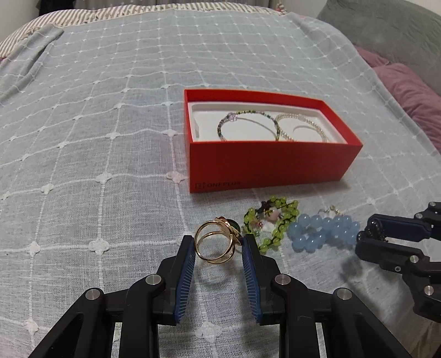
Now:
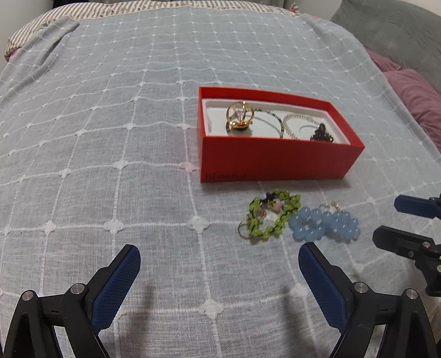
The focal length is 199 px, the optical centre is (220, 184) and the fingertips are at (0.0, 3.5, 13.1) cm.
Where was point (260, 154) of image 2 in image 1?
[253, 158]
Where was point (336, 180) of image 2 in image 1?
[334, 182]
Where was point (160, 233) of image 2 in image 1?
[149, 252]
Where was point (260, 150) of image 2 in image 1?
[251, 154]
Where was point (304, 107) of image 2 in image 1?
[296, 106]
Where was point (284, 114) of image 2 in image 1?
[275, 114]
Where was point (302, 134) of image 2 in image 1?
[297, 135]
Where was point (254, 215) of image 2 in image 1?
[250, 227]
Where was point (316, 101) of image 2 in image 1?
[308, 100]
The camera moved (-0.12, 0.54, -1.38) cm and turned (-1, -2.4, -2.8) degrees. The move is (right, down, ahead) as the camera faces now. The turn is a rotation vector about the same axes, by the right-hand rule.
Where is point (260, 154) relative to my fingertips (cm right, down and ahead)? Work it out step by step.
Same point in image 1: (253, 158)
Lens distortion: small
Without the rotation = (253, 158) rotated by (1, 2.4, 2.8) degrees = (263, 156)
Parallax in x = 263 - 260 = 3 px, too small to triangulate
Depth by eye ≈ 16.2 cm
Right of the camera ≈ 3.4 cm
Down from the camera ≈ -2.5 cm
From the fingertips = (right, down, depth) - fingertips = (3.4, -2.5, 16.2) - (0.0, 3.5, 13.1) = (3.4, -6.0, 3.1) cm
If I closed now, would that point be between the fingertips? no
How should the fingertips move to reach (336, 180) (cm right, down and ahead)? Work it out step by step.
Same point in image 1: (334, 182)
Lens distortion: too large to triangulate
Depth by eye ≈ 20.1 cm
Right of the camera ≈ 13.4 cm
Down from the camera ≈ -0.4 cm
From the fingertips = (right, down, depth) - fingertips = (13.4, -0.4, 20.1) - (0.0, 3.5, 13.1) = (13.4, -3.9, 7.0) cm
If I closed now, would that point be between the fingertips? no
